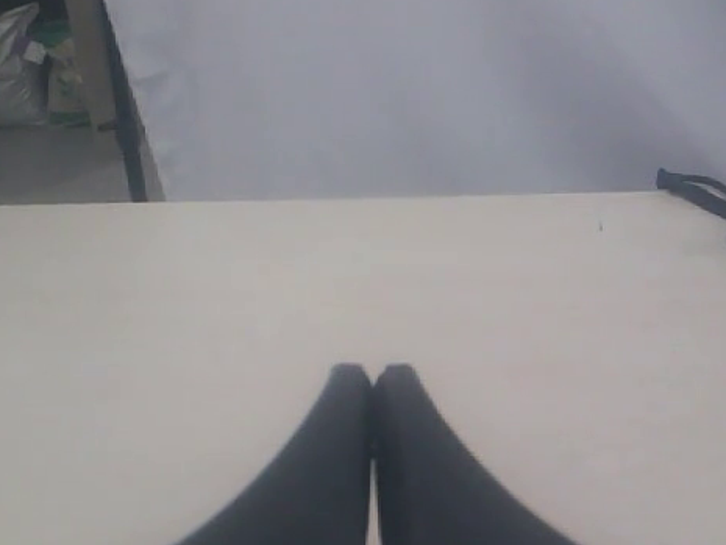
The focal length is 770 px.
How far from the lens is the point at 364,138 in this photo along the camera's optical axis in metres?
0.861

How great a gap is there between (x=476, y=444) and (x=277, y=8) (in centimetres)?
56.9

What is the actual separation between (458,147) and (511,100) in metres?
0.077

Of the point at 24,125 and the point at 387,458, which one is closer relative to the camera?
the point at 387,458

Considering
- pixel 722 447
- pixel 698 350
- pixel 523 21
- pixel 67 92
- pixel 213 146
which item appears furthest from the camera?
pixel 67 92

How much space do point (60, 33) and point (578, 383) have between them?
2.565 meters

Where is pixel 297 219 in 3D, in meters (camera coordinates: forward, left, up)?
(0.674, 0.058, 0.047)

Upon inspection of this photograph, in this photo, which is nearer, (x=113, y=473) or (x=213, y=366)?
(x=113, y=473)

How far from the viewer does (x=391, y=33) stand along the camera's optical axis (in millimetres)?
805

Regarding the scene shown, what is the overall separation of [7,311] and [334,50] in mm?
437

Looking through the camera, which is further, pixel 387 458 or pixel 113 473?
pixel 113 473

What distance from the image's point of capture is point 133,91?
2.901 ft

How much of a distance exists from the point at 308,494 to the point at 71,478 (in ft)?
1.206

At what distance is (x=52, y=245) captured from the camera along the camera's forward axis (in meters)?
0.645

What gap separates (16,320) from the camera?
0.545 m

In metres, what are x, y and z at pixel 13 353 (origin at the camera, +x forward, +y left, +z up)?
(0.510, 0.226, -0.052)

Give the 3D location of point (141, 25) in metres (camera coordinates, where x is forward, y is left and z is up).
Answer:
(0.852, 0.247, 0.275)

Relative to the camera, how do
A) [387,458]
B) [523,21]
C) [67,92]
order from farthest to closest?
[67,92], [523,21], [387,458]

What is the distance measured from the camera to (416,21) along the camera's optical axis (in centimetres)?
79.6

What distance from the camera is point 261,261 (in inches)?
23.92

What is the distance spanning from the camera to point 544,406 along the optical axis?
1.428 feet

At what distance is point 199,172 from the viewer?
3.015 ft

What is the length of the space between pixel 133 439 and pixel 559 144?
0.589 m
